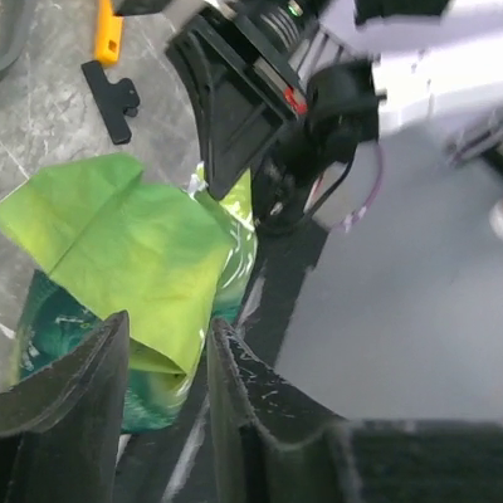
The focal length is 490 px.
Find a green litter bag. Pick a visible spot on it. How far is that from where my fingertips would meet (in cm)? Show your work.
Where the fingertips would meet: at (168, 327), depth ≈ 14.9 cm
Green litter bag: at (116, 240), depth ≈ 25.8 cm
Forward = object depth - fingertip depth = 25.8 - 14.9 = 10.9 cm
Right of the fingertips ≈ -3.2 cm
Down from the fingertips ≈ -3.2 cm
Distance = √(forward² + right² + down²) = √(10.9² + (-3.2)² + (-3.2)²) = 11.8 cm
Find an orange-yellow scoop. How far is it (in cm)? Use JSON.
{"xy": [110, 25], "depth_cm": 53.0}
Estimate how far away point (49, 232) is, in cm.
22.5
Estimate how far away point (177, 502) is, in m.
0.408
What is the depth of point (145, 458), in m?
0.413
